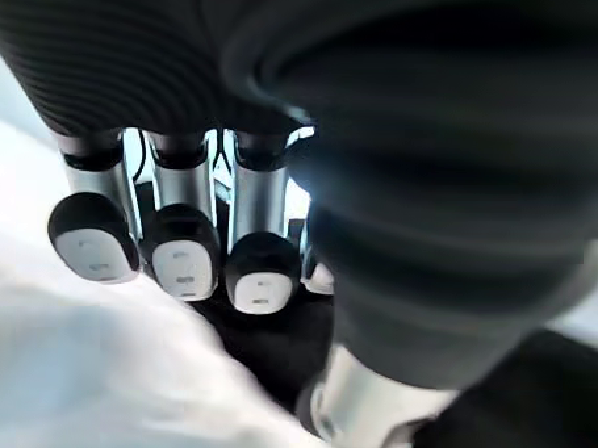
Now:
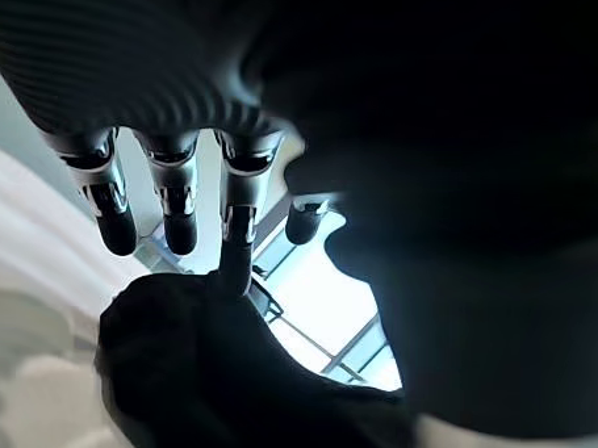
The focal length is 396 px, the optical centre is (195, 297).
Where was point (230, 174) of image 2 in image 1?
on the gripper
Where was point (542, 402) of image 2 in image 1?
on the gripper
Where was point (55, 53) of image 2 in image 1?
on the gripper
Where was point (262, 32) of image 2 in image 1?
on the gripper
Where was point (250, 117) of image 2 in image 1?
on the gripper
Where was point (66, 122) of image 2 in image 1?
on the gripper
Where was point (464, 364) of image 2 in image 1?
on the gripper
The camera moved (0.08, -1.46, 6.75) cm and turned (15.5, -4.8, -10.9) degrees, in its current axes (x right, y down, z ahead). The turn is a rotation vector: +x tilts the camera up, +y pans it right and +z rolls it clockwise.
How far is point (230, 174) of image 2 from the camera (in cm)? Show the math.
In image 1: it moves with the camera, so can't triangulate
Depth ≈ 13.4 cm
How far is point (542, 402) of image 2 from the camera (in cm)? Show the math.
In image 1: it moves with the camera, so can't triangulate
Depth ≈ 6.1 cm
